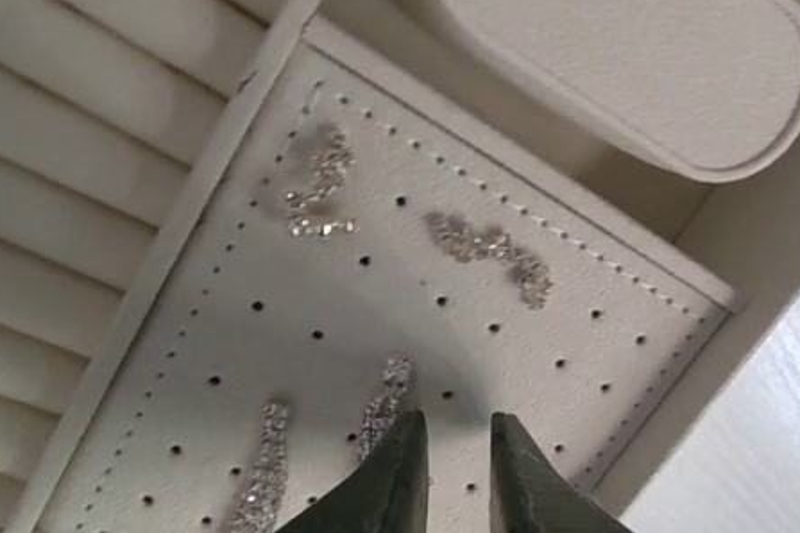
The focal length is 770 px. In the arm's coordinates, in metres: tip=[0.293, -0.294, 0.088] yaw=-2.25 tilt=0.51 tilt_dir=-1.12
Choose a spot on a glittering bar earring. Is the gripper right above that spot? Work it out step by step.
Glittering bar earring: at (256, 507)
Going straight down, the gripper lands at: (451, 416)
Offset right in the image ≈ -0.039 m
Offset up in the image ≈ -0.016 m
Image right, in the arm's axes = (cos(yaw), sin(yaw)) = (cos(-2.25), sin(-2.25)) = (-0.628, -0.778)
Image up, in the arm's axes = (-sin(yaw), cos(yaw)) = (0.778, -0.628)
Move = offset right * image right + offset up * image up = -0.039 * (-0.628, -0.778) + (-0.016) * (0.778, -0.628) = (0.012, 0.040) m
New position = tip + move = (0.293, -0.294) + (0.012, 0.040) = (0.305, -0.254) m
Distance to move = sqrt(0.012^2 + 0.040^2) = 0.042 m
Lined up (within 0.02 m)? 0.042 >= 0.02, so no
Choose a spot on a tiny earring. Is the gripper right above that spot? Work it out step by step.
Tiny earring: at (310, 224)
Going straight down, the gripper lands at: (451, 416)
Offset right in the image ≈ -0.024 m
Offset up in the image ≈ 0.042 m
Image right, in the arm's axes = (cos(yaw), sin(yaw)) = (cos(-2.25), sin(-2.25)) = (-0.628, -0.778)
Image up, in the arm's axes = (-sin(yaw), cos(yaw)) = (0.778, -0.628)
Move = offset right * image right + offset up * image up = -0.024 * (-0.628, -0.778) + 0.042 * (0.778, -0.628) = (0.048, -0.008) m
New position = tip + move = (0.293, -0.294) + (0.048, -0.008) = (0.341, -0.302) m
Distance to move = sqrt(0.048^2 + (-0.008)^2) = 0.049 m
Lined up (within 0.02 m)? 0.049 >= 0.02, so no
